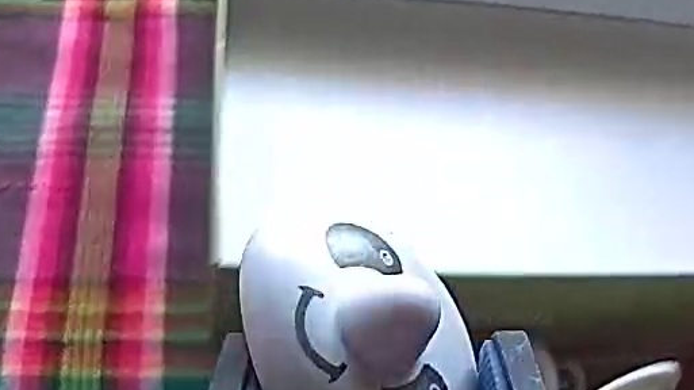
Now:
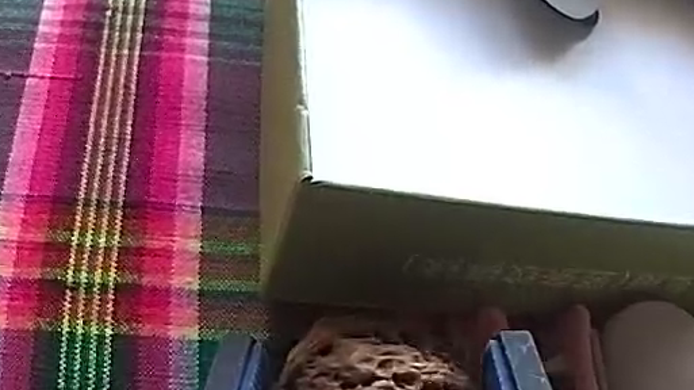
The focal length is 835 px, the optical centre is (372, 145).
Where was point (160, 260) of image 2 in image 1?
[134, 320]
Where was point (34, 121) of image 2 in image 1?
[39, 221]
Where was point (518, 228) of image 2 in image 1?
hidden
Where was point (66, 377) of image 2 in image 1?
out of view
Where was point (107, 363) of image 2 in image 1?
out of view
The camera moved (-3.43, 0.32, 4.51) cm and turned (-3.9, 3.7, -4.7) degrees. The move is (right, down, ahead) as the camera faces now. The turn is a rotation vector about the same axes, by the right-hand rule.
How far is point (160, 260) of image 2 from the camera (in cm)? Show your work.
Same point in image 1: (134, 320)
Lens distortion: too large to triangulate
Depth ≈ 14.8 cm
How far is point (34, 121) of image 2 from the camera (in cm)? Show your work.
Same point in image 1: (39, 221)
Lens distortion: too large to triangulate
Depth ≈ 15.9 cm
